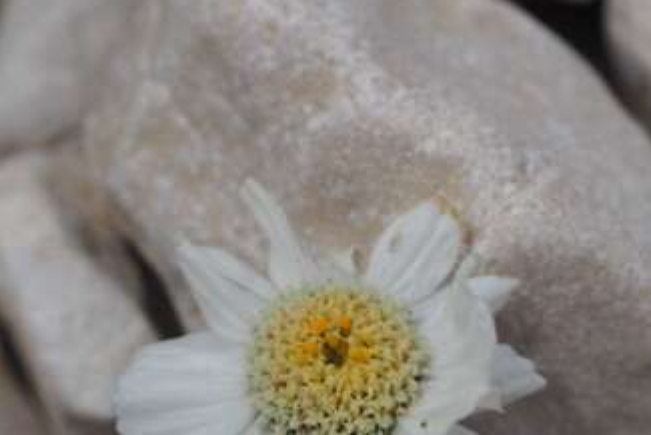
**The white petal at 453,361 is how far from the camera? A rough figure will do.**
0.13 m

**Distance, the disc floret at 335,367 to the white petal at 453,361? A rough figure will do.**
0.01 m

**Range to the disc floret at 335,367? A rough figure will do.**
0.14 m

